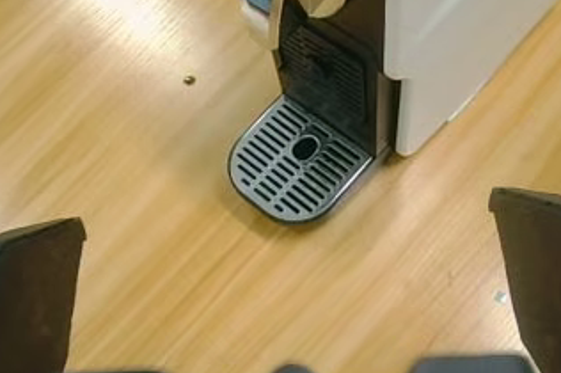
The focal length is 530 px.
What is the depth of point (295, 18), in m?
0.25
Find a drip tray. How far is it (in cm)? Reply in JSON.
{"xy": [292, 164], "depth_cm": 35.3}
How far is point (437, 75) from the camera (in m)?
0.30
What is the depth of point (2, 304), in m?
0.09
